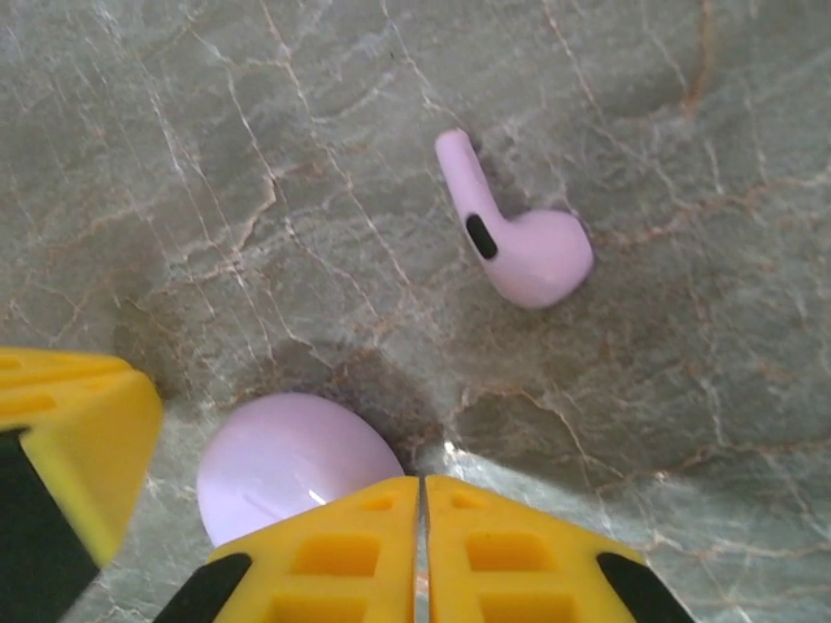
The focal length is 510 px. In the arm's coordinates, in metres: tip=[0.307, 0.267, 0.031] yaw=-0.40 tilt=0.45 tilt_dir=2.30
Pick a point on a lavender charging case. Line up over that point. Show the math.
Lavender charging case: pixel (296, 465)
Where the gripper would land: (449, 459)
Offset right in the image ≈ -0.023 m
Offset up in the image ≈ 0.004 m
Image right, in the arm's axes = (cos(yaw), sin(yaw)) = (cos(-0.40), sin(-0.40)) = (0.921, -0.389)
Image up, in the arm's axes = (-sin(yaw), cos(yaw)) = (0.389, 0.921)
Move = offset right × image right + offset up × image up = -0.023 × (0.921, -0.389) + 0.004 × (0.389, 0.921) = (-0.020, 0.013) m
Target = tip + move = (0.307, 0.267) + (-0.020, 0.013) = (0.287, 0.280) m
Length of the move = √((-0.020)² + 0.013²) = 0.024 m
Lined up already (within 0.02 m)? 0.024 ≥ 0.02, so no
